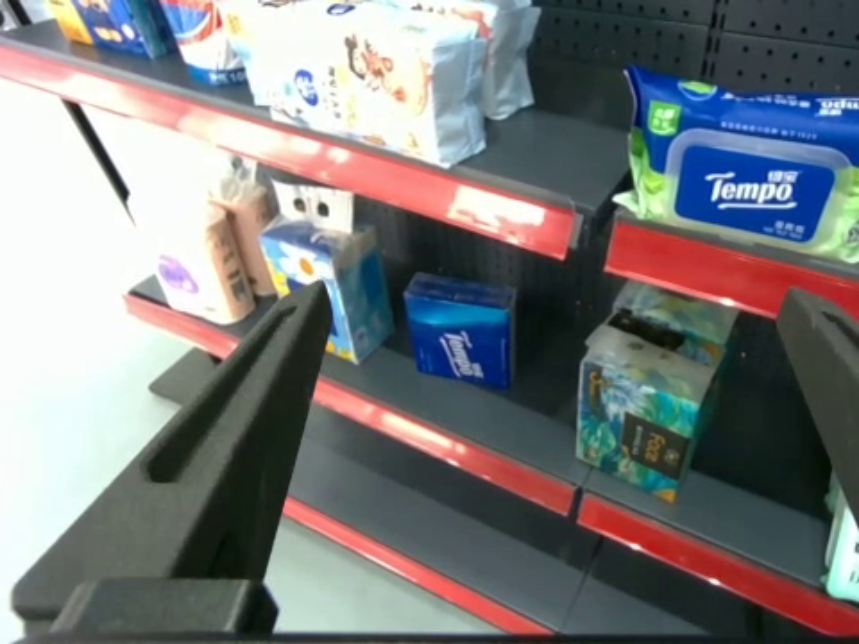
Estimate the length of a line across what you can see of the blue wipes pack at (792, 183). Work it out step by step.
Actual size ≈ 10.2 cm
Opposite edges: (785, 248), (802, 93)
Size in pixels = √((802 - 785)² + (248 - 93)²) = 156 px
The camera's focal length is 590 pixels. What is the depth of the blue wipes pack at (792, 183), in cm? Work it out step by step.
Distance = focal length · actual size / size in pixels = 590 · 10.2 / 156 = 38.6 cm
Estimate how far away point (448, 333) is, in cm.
85.2
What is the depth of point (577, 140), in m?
0.56
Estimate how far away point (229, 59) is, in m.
0.68
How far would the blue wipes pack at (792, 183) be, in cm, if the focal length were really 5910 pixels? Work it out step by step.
Distance = focal length · actual size / size in pixels = 5910 · 10.2 / 156 = 386.4 cm
